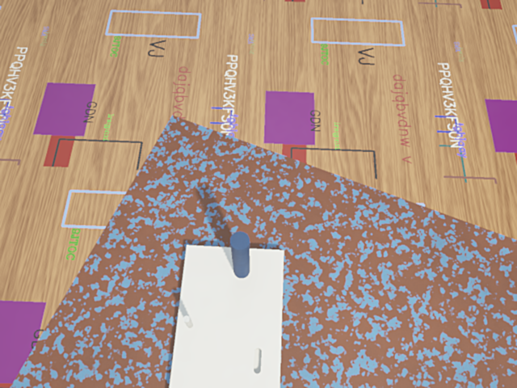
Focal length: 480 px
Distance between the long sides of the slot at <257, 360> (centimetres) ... 0.5 cm
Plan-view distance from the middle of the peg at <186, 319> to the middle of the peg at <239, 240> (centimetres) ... 5.3 cm
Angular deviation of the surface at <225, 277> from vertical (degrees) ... 90 degrees
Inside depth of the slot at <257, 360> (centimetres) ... 0.5 cm
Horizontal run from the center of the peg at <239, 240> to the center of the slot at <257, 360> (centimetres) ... 6.5 cm
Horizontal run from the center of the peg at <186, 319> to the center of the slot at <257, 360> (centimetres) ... 5.3 cm
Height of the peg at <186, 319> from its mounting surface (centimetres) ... 2.1 cm
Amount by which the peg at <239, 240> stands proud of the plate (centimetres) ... 6.4 cm
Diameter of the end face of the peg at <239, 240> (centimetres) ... 1.2 cm
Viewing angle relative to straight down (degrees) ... 26 degrees
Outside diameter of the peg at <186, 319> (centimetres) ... 0.4 cm
